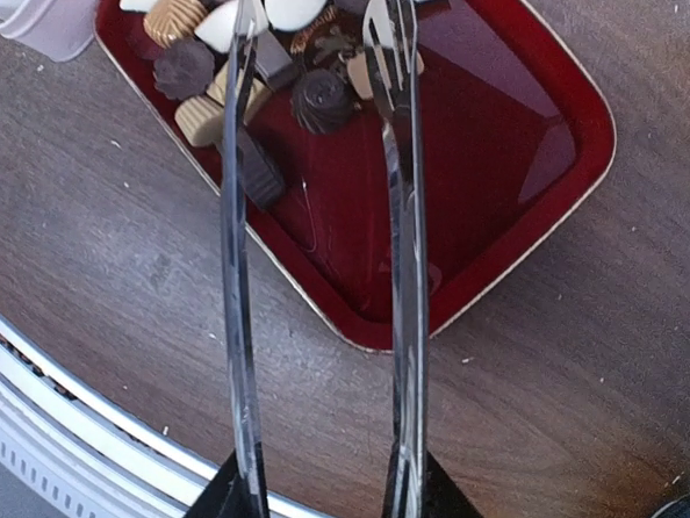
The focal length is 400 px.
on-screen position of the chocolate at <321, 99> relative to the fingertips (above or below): above
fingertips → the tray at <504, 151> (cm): 15
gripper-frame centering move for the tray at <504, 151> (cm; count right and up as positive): [8, 6]
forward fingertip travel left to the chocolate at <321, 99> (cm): 11
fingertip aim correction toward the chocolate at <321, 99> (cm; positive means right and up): [0, 8]
